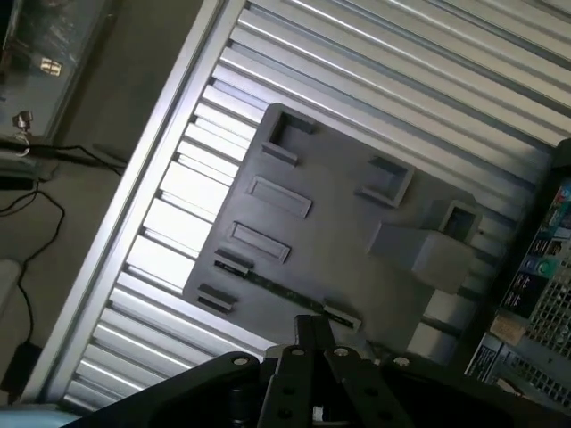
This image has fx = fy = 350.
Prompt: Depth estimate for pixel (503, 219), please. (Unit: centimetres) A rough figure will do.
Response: 34

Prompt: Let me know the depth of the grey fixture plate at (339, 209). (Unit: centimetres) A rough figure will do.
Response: 33

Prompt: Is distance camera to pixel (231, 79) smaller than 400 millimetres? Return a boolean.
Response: true

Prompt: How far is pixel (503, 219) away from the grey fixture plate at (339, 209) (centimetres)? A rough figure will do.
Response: 16

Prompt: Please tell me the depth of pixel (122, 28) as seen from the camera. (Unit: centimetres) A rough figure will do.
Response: 118

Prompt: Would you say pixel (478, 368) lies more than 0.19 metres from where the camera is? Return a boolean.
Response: true

